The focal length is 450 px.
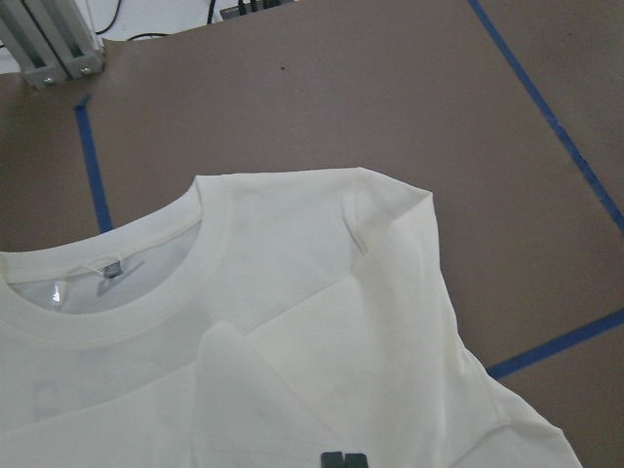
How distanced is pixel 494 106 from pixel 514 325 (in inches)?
7.99

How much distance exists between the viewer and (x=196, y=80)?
0.421 meters

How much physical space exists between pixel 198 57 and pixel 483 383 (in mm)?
375

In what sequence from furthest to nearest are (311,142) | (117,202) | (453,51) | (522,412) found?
(453,51) > (311,142) > (117,202) > (522,412)

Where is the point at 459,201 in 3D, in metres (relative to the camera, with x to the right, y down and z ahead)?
(0.124, -0.030, 0.381)

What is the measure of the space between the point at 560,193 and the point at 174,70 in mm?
363

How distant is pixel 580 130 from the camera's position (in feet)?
1.350

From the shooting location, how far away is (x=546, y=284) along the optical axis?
355 millimetres

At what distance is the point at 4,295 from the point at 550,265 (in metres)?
0.421

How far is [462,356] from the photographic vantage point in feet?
1.068

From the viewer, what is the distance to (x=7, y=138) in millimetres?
392

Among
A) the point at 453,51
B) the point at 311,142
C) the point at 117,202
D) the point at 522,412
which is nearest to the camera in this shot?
the point at 522,412

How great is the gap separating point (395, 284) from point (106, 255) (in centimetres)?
22.1

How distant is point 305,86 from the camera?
1.385ft

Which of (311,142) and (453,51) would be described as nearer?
(311,142)

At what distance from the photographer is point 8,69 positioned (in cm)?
42.4

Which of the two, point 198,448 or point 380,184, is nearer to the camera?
point 198,448

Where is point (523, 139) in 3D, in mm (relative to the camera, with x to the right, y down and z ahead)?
(188, -87, 406)

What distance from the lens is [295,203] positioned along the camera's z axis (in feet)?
1.228

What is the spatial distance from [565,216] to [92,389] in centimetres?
39.0

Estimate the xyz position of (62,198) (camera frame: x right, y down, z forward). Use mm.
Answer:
(-205, -31, 372)

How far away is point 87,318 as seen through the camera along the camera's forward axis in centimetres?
33.4
